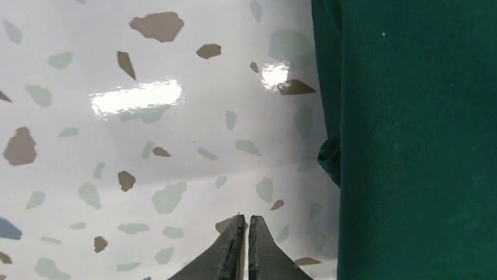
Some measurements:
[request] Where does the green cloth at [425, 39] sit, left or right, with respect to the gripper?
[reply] Right
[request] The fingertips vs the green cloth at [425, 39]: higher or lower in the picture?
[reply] Lower
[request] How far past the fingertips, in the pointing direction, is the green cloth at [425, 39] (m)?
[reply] 0.021 meters
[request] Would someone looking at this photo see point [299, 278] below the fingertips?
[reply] Yes
